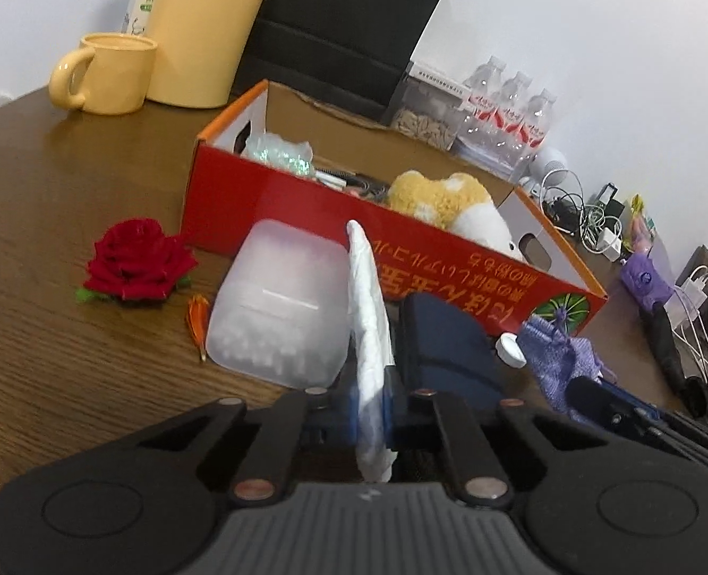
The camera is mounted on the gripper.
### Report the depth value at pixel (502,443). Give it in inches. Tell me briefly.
It's 3.2 inches away.

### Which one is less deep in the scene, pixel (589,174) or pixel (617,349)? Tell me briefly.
I'd say pixel (617,349).

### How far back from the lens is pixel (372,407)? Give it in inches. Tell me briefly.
Looks like 4.6 inches.

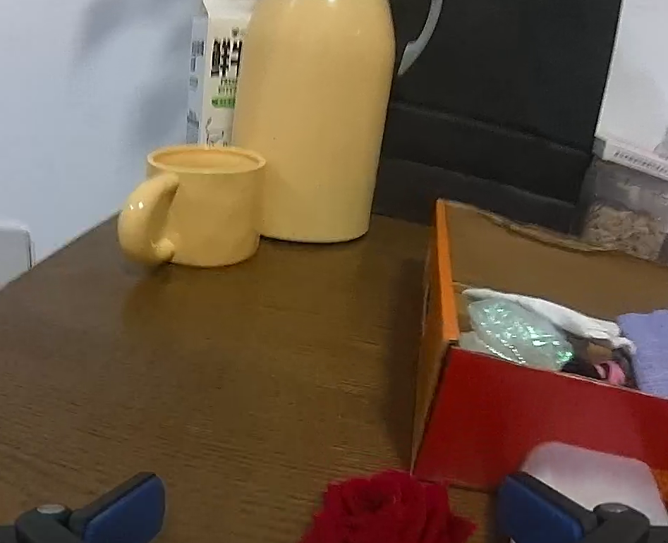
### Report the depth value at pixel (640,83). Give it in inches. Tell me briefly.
It's 23.0 inches away.

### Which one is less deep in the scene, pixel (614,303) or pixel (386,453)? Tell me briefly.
I'd say pixel (386,453).

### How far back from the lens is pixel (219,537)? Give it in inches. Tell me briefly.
Looks like 7.0 inches.

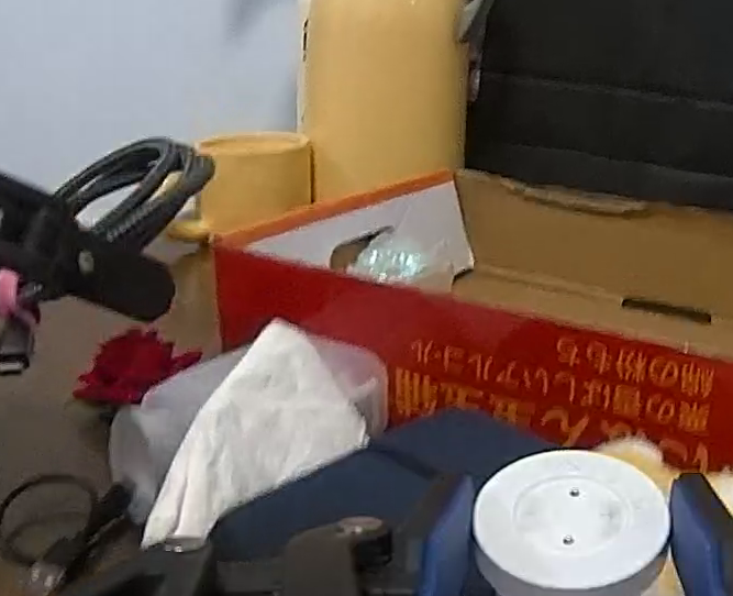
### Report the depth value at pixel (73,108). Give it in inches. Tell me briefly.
It's 51.8 inches away.

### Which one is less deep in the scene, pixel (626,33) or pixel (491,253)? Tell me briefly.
I'd say pixel (491,253).

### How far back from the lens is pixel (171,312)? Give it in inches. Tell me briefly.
Looks like 19.9 inches.

